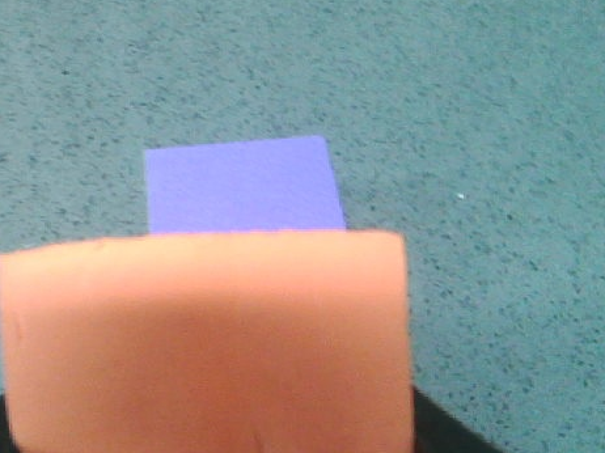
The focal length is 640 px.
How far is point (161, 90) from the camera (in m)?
0.307
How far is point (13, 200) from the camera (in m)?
0.276
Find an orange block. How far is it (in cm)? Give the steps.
Position in the image: (210, 396)
Endpoints: (10, 424), (411, 413)
Apparent span = √((411 − 10)² + (424 − 413)²) = 401 px
Physical span ≈ 5.5 cm
Distance = focal length × physical span / apparent span = 640 × 5.5 / 401 = 8.8 cm
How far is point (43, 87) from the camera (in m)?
0.309
